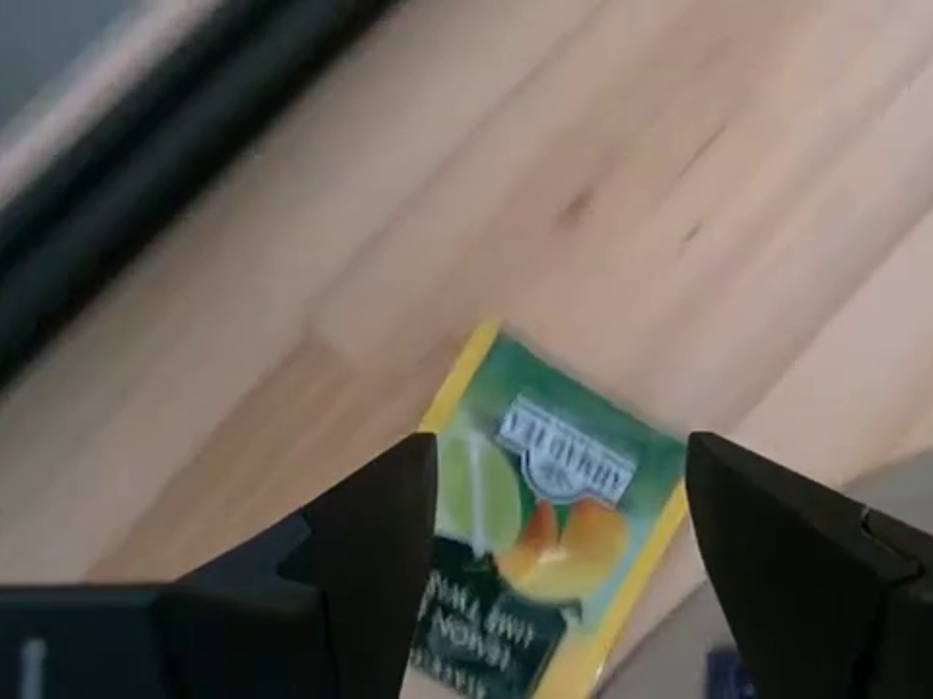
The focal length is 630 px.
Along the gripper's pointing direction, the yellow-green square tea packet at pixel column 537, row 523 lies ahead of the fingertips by 2.7 cm.
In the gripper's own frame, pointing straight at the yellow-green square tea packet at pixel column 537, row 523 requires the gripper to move down.
